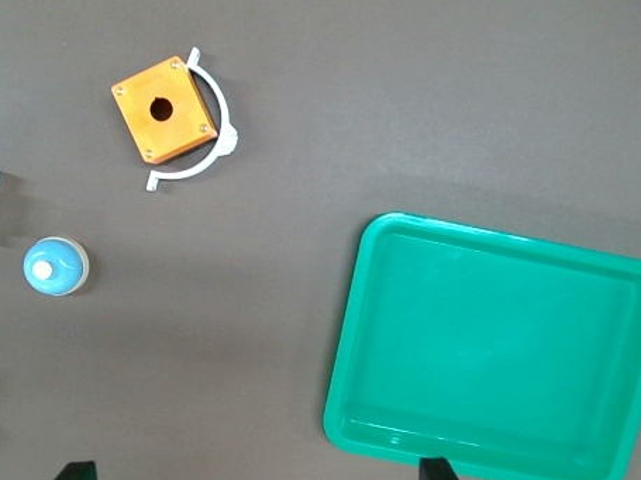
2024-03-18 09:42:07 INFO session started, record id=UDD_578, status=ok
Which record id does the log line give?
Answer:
The log line gives the record id UDD_578.
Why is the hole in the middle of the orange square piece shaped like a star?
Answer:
It's actually round.
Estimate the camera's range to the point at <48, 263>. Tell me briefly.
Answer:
I'd say 545mm.
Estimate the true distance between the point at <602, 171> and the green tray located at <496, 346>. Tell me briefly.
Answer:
roughly 215mm
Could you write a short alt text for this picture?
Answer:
A green tray, an orange square block beside a white curved piece, and a blue-topped round object on a grey surface.
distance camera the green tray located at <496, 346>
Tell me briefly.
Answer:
Approximately 598mm.
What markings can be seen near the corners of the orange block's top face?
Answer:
There are small, round, screw-like spots near its corners.
